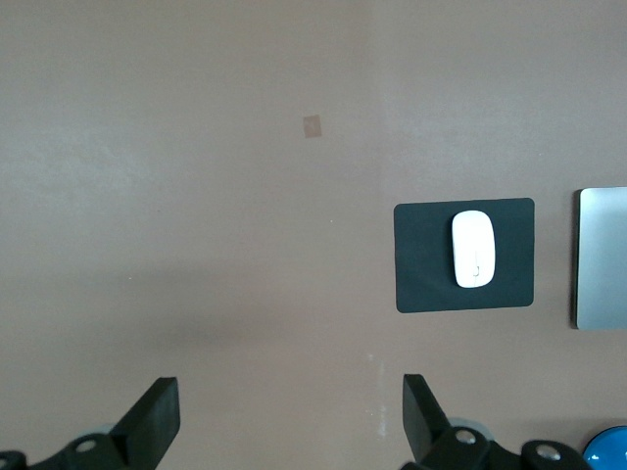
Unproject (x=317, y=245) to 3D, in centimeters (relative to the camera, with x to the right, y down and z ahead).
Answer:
(0.2, 0.9, 55.3)

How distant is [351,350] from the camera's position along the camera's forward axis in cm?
57.0

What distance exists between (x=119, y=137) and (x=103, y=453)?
52.9 cm

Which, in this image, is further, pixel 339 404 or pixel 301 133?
pixel 339 404

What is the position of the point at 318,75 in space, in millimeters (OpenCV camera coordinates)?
(3, -228, 528)

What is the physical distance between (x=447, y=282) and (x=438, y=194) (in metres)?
0.130

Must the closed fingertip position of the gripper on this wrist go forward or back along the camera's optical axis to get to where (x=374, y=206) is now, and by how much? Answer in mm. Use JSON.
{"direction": "forward", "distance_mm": 383}

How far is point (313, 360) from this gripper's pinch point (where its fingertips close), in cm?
42.4

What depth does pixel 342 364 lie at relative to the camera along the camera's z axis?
0.572 meters

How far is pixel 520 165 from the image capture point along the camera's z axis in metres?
0.543

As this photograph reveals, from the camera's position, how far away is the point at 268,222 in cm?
54.9

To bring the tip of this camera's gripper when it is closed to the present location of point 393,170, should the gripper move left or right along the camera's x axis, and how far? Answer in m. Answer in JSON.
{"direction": "right", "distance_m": 0.120}

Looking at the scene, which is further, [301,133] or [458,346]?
[458,346]

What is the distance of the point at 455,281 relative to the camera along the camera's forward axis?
0.560 meters

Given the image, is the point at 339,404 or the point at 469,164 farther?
the point at 339,404

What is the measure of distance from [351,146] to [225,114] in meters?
0.182

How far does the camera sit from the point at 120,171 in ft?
1.772

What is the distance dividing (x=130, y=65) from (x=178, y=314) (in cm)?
36.1

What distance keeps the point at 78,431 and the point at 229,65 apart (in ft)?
1.953

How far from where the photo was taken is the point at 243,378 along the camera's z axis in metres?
0.573

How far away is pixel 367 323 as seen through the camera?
0.566 metres

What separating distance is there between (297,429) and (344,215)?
336 mm

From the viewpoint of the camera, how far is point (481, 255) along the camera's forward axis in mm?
536

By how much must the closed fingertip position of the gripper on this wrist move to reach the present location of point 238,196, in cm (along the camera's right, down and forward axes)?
(-10.1, -12.4, 38.1)

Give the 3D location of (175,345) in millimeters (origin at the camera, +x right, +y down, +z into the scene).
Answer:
(-211, 159, 567)
